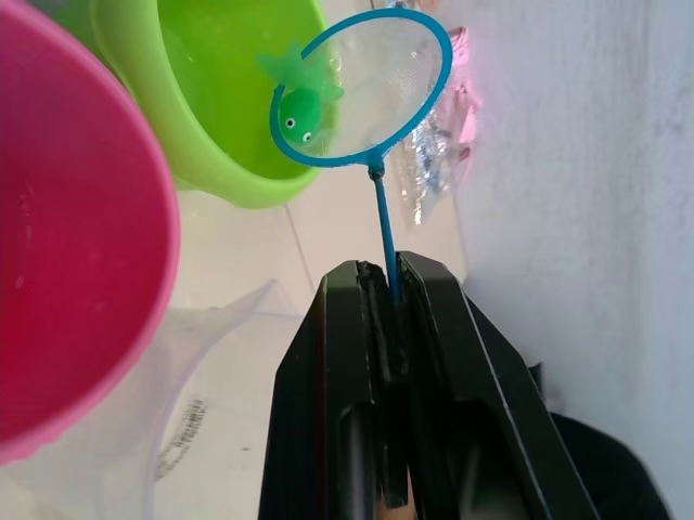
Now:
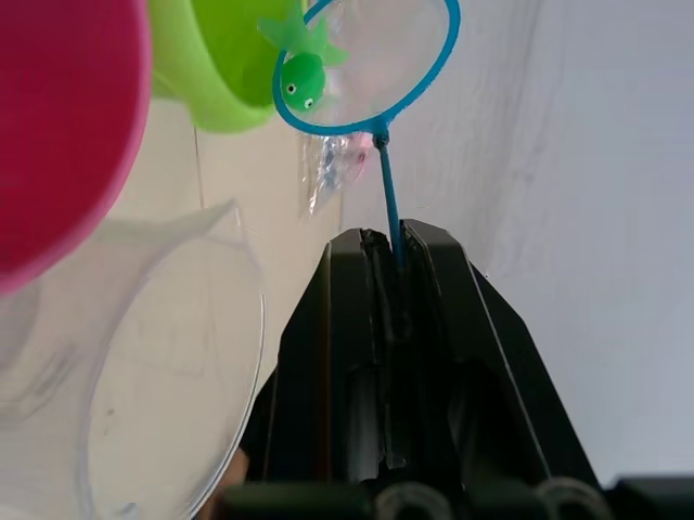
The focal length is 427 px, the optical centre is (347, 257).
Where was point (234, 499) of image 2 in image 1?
on the gripper
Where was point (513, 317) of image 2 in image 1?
on the gripper
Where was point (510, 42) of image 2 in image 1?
out of view
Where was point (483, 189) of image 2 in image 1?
[617, 153]
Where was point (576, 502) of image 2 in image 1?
on the gripper
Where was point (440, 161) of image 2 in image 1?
[558, 134]
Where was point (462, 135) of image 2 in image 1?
[579, 100]
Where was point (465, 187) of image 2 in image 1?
[594, 156]
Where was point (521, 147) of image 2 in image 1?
[659, 95]
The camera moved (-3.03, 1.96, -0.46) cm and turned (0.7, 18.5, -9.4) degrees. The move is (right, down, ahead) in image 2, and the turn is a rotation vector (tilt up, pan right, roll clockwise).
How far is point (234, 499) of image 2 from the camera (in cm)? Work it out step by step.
In image 1: it moves with the camera, so can't triangulate
Depth by eye ≈ 5.4 cm
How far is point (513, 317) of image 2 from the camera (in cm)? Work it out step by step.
In image 1: it moves with the camera, so can't triangulate
Depth by eye ≈ 6.5 cm
